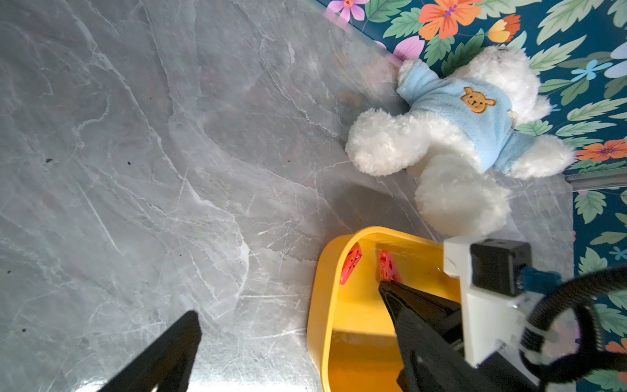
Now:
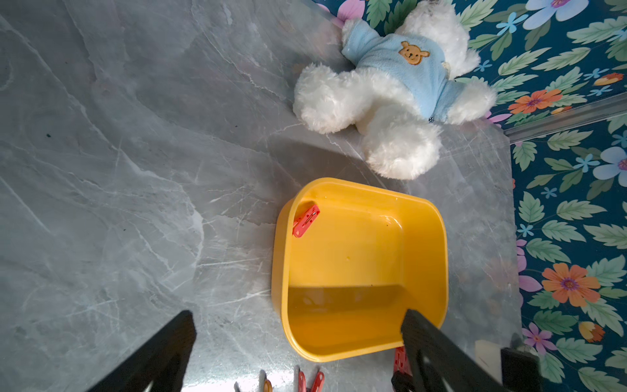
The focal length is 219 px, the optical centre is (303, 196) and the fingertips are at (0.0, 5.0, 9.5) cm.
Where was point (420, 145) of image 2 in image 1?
[487, 208]
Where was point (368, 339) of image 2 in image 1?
out of view
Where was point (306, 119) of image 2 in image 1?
[359, 161]
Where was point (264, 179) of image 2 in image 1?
[310, 215]
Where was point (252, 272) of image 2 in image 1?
[289, 309]
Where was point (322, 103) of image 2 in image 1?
[379, 149]
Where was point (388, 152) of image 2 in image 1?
[448, 210]
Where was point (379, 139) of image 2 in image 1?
[439, 195]
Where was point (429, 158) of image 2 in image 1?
[494, 222]
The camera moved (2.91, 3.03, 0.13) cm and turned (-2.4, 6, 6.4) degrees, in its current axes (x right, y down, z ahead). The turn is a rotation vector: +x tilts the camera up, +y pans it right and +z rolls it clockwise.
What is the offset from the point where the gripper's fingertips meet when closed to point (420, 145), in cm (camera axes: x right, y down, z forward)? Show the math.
Match in image 1: (487, 208)
Lens distortion: small, but non-square pixels can throw off triangulation
Estimated depth ~ 21.0 cm
Right of the camera ~ 11.2 cm
Down from the camera ~ -4.6 cm
Offset = (right, down, depth) - fingertips = (11.2, -4.6, 21.0) - (0.0, 5.0, 9.5) = (11.2, -9.6, 11.5) cm
If I closed now, would that point be between the fingertips? no
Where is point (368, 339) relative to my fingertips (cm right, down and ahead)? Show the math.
Match in image 1: out of view, so can't triangulate
Estimated depth ~ 23.7 cm
Right of the camera ~ 7.0 cm
Down from the camera ~ 14.5 cm
Offset = (right, down, depth) - fingertips = (7.0, 14.5, 23.7) - (0.0, 5.0, 9.5) = (7.0, 9.5, 14.2) cm
If I closed now, would that point be between the fingertips? no
